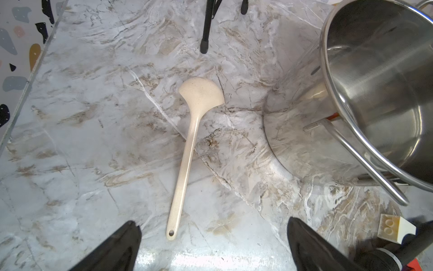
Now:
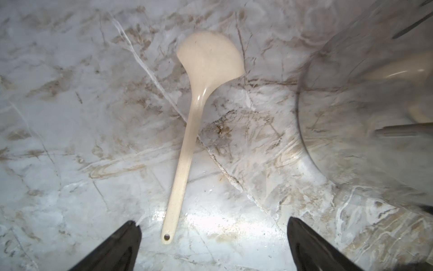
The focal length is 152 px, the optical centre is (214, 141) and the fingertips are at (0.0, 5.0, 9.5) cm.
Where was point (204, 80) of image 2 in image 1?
[199, 107]
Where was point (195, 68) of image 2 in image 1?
[193, 99]
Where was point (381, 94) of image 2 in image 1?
[312, 107]
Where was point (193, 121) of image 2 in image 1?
[192, 137]
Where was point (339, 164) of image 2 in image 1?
[299, 161]
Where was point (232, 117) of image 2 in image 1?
[219, 134]
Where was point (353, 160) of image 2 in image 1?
[307, 155]
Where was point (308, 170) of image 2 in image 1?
[278, 170]
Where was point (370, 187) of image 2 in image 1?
[323, 173]
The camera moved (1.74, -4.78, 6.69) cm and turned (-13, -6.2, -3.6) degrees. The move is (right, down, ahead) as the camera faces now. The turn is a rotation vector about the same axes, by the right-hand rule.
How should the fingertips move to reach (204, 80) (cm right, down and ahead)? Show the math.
In image 1: (199, 107)
Lens distortion: small, but non-square pixels can throw off triangulation
Depth: about 17.3 cm
Right of the camera: about -1.1 cm
Down from the camera: about -6.4 cm
From the fingertips = (right, down, depth) - fingertips = (-1.1, -6.4, 17.3) - (0.0, 5.0, 9.5) = (-1.1, -11.4, 7.8) cm
If I closed now, would that point be between the fingertips? no
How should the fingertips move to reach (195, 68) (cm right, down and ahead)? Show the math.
In image 1: (193, 99)
Lens distortion: small
With the camera's turn undone = (193, 99) rotated by (13, 6.2, 3.6) degrees = (212, 58)
Shift in x = 212 - 195 = 17 px
Pixels from centre = 212 - 214 = -2 px
Depth = (focal length * move right - pixels from centre * move ahead) / shift = (152 * 1.74 - (-2) * 6.69) / 17 = (264.48 - (-13.38)) / 17 = 277.86 / 17 = 16.3 cm
Right of the camera: about -2.0 cm
Down from the camera: about -7.3 cm
From the fingertips = (right, down, depth) - fingertips = (-2.0, -7.3, 16.3) - (0.0, 5.0, 9.5) = (-2.0, -12.3, 6.8) cm
If I closed now, would that point be between the fingertips? no
